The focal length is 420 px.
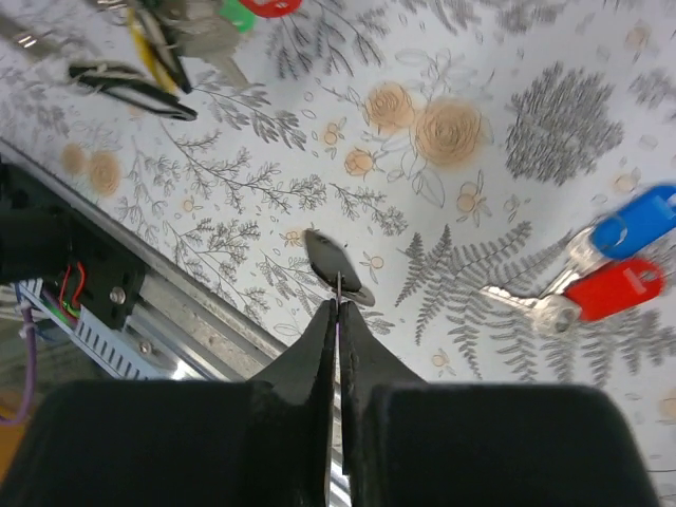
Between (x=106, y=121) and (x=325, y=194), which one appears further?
(x=106, y=121)

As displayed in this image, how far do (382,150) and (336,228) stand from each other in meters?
0.059

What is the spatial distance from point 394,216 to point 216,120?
0.153 m

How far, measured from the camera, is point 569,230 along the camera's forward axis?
0.226 meters

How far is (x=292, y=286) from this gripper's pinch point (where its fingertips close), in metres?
0.152

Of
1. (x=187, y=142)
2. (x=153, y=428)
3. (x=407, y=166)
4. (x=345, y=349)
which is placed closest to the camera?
(x=153, y=428)

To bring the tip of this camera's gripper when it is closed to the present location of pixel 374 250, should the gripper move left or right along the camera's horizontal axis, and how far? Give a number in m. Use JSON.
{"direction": "right", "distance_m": 0.022}

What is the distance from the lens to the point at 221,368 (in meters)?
0.330

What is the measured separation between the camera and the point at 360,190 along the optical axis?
10.61 inches

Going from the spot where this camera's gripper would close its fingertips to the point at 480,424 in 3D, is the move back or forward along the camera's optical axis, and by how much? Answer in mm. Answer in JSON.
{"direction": "back", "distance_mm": 117}

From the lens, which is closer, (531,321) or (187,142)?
(531,321)

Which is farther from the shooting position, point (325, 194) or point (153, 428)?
point (325, 194)

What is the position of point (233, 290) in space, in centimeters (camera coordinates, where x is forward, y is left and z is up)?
(31.7, 8.3, -2.5)

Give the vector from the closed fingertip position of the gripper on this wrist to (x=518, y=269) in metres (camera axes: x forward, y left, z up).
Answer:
(0.090, -0.103, 0.012)

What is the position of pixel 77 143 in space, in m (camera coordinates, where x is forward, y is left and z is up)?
(0.363, 0.234, 0.102)

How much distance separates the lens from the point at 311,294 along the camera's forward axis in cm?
29.2

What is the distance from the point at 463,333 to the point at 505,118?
0.128 meters

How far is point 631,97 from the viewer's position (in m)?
0.209

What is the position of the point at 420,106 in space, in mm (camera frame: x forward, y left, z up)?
(249, -48, 92)

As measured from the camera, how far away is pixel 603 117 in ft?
0.704

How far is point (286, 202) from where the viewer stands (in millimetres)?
291

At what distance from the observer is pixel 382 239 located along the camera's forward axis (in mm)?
267

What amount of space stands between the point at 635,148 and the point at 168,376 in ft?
1.204

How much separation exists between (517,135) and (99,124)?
1.088ft

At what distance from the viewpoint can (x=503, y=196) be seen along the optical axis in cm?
23.7

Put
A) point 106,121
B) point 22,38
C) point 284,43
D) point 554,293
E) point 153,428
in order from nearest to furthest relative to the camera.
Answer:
point 153,428
point 554,293
point 284,43
point 106,121
point 22,38
